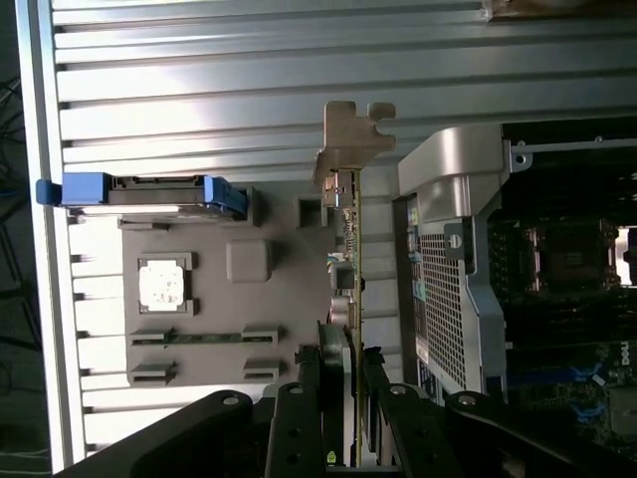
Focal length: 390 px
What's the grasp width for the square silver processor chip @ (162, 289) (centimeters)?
4.4 cm
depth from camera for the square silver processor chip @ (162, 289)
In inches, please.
15.3 in
